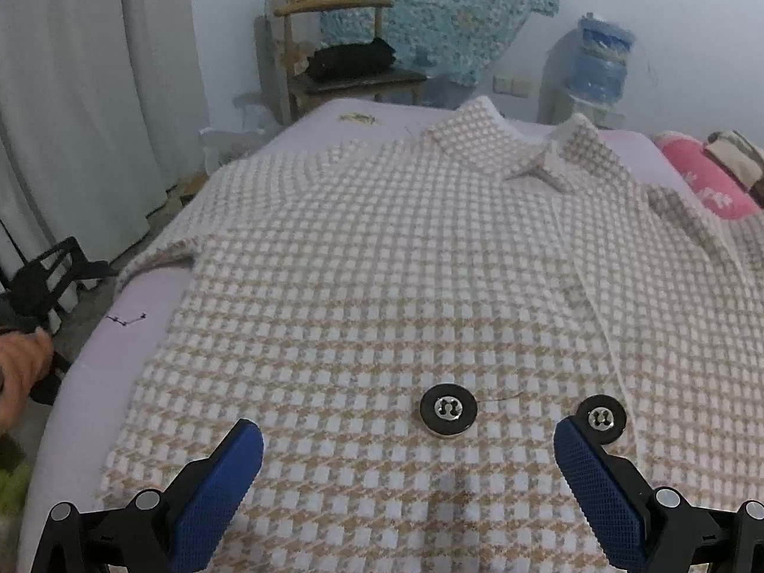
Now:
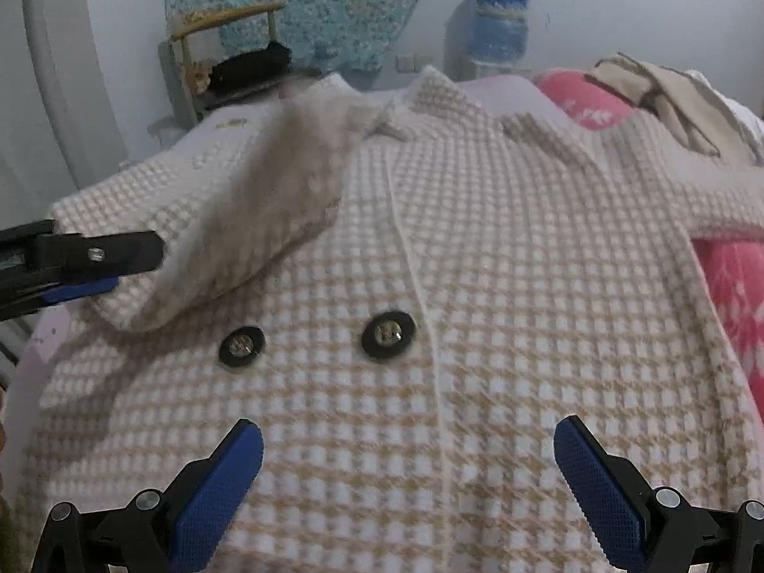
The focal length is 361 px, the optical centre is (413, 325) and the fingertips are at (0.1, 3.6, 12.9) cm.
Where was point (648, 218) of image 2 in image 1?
out of view
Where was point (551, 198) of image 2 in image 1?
[699, 290]
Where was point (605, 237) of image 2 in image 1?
[742, 341]
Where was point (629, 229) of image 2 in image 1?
[759, 336]
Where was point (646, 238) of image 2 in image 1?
out of view
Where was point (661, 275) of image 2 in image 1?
out of view
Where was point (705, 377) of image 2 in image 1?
out of view
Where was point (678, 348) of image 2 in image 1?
out of view
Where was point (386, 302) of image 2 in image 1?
[594, 385]
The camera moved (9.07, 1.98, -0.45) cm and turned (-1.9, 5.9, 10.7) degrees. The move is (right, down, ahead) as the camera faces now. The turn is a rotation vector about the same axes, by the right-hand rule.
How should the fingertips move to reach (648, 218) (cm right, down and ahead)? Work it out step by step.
In image 1: out of view, so can't triangulate
Depth by eye ≈ 20.4 cm
Right of the camera ≈ 16.3 cm
Down from the camera ≈ -7.4 cm
Offset = (right, down, depth) - fingertips = (16.3, -7.4, 20.4) - (0.1, 3.6, 12.9) = (16.2, -11.0, 7.5) cm
Would the fingertips close on that exact spot? no
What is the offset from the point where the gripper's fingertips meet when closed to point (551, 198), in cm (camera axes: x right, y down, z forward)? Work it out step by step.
In image 1: (699, 290)
Lens distortion: too large to triangulate
Depth by eye ≈ 24.2 cm
Right of the camera ≈ 10.3 cm
Down from the camera ≈ -9.4 cm
Offset = (right, down, depth) - fingertips = (10.3, -9.4, 24.2) - (0.1, 3.6, 12.9) = (10.2, -13.0, 11.3) cm
Would the fingertips close on that exact spot? no
